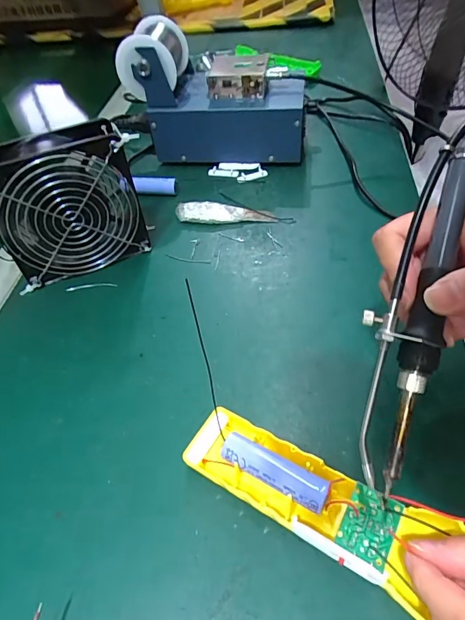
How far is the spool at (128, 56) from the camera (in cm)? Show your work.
Edges: (146, 16), (146, 101)
Real size parallel to the image plane ≈ 9.8 cm
Size in pixels = 101 - 16 = 85 px
Focal length ≈ 410 px
Depth = focal length · real size / size in pixels = 410 · 9.8 / 85 = 47.3 cm
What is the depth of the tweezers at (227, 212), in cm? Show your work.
Edges: (178, 218), (292, 219)
Real size parallel to the image plane ≈ 12.4 cm
Size in pixels = √((292 - 178)² + (219 - 218)²) = 114 px
Depth = focal length · real size / size in pixels = 410 · 12.4 / 114 = 44.6 cm
